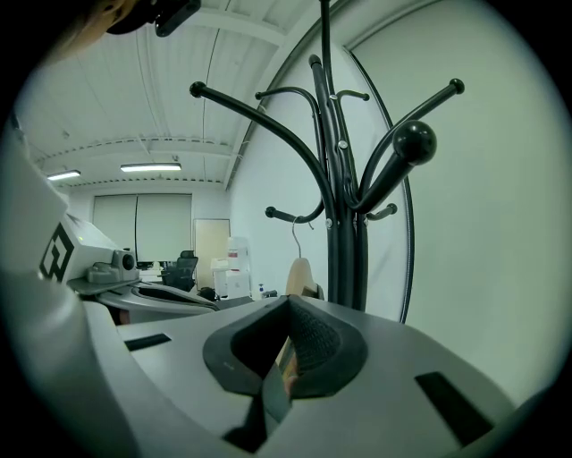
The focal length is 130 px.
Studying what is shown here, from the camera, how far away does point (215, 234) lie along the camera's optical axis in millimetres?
3147

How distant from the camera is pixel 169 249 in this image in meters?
2.91

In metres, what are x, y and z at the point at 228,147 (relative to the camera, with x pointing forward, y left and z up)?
(2.071, 1.057, 1.447)

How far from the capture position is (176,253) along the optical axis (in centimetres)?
300.4

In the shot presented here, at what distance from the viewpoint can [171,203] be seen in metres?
2.96

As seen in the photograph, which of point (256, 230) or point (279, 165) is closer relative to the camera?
point (279, 165)

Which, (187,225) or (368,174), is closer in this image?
(368,174)

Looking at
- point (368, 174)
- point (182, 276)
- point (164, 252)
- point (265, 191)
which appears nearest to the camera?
point (368, 174)

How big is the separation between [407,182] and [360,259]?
479 mm

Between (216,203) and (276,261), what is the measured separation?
10.692ft

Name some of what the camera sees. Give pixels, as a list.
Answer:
- wooden hanger (300, 272)

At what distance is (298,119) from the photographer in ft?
2.35

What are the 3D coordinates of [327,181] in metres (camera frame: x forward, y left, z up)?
(0.154, -0.048, 0.057)

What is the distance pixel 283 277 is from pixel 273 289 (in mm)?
218

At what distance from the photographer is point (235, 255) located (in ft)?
5.32

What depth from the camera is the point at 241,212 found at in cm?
210.5

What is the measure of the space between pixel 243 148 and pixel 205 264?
2.71 metres

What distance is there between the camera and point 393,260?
0.33m
